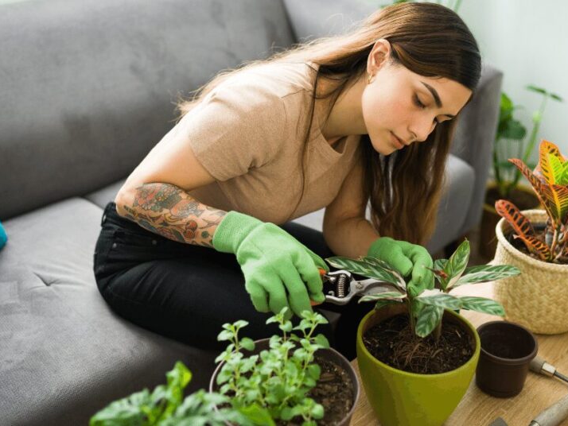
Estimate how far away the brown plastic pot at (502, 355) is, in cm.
104.0
